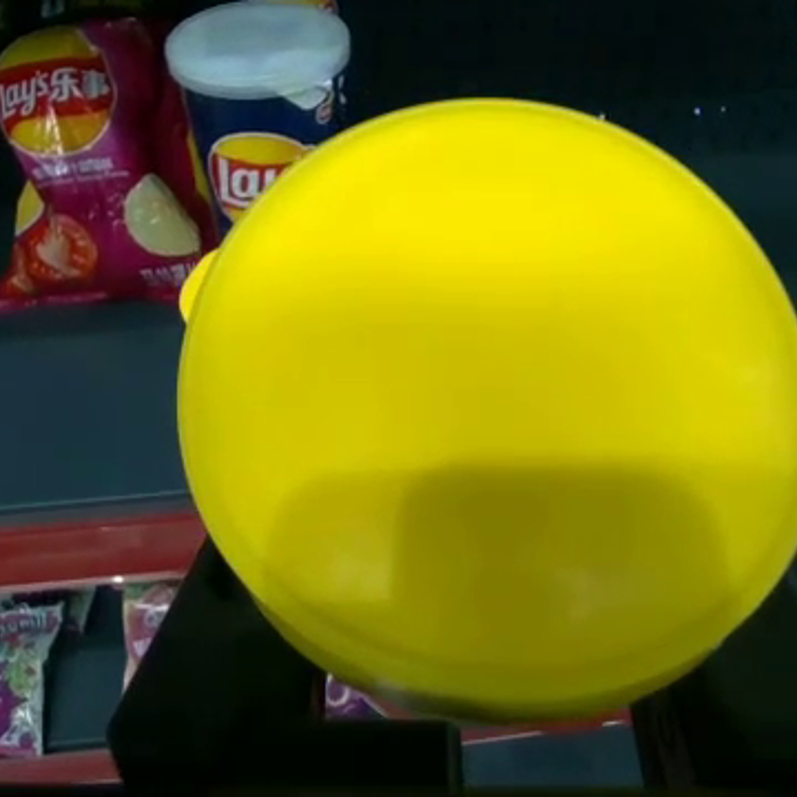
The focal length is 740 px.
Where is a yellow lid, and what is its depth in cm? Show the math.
Location: (497, 399)
Edge pixels: (271, 187), (723, 639)
Apparent size = √((723 − 271)² + (639 − 187)²) = 639 px
Physical size ≈ 6.3 cm
Distance = focal length × physical size ÷ apparent size = 740 × 6.3 ÷ 639 = 7.3 cm
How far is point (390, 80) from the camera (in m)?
0.543
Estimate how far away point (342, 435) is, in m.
0.068
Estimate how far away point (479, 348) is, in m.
0.069
